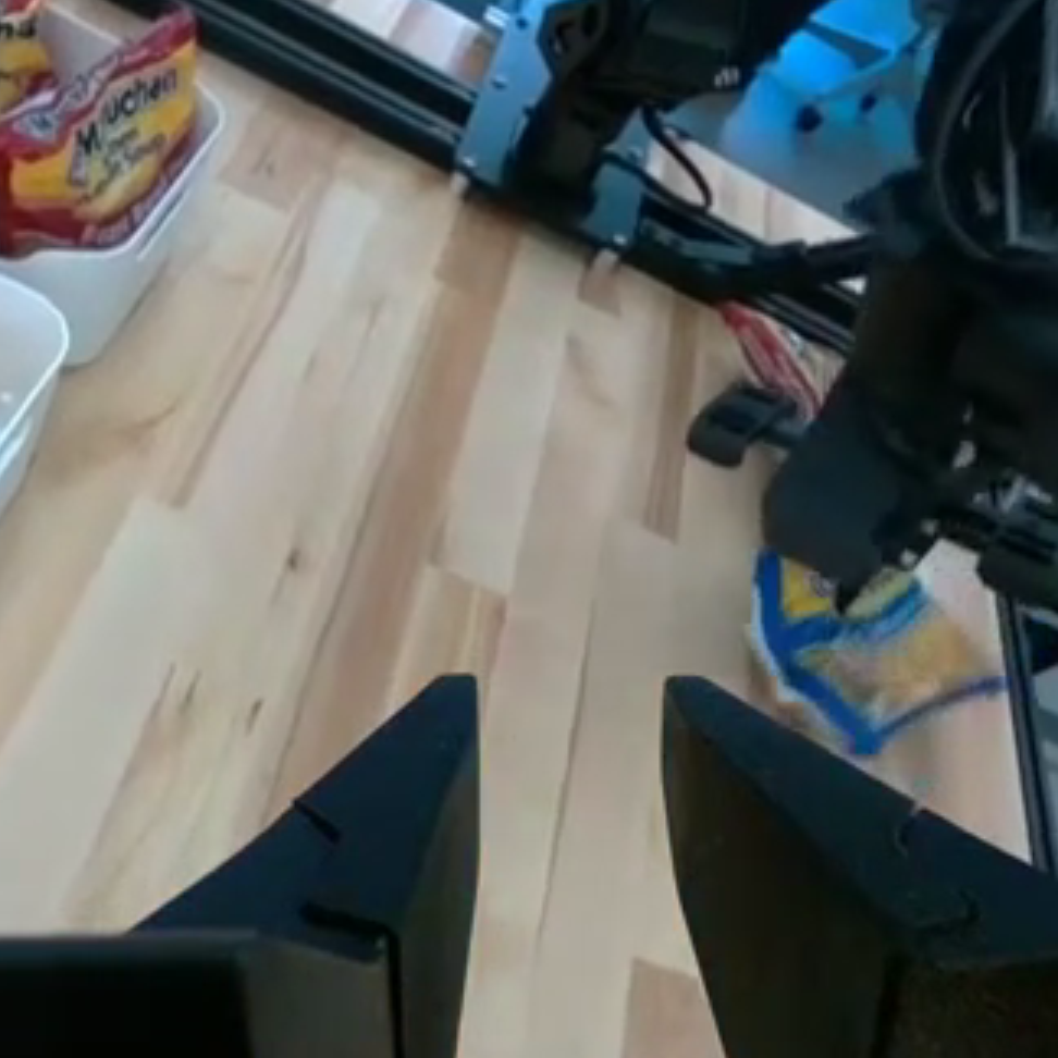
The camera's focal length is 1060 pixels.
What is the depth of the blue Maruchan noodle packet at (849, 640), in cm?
54.2
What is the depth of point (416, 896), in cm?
6.5
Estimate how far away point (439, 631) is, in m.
0.489
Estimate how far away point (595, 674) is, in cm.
51.3
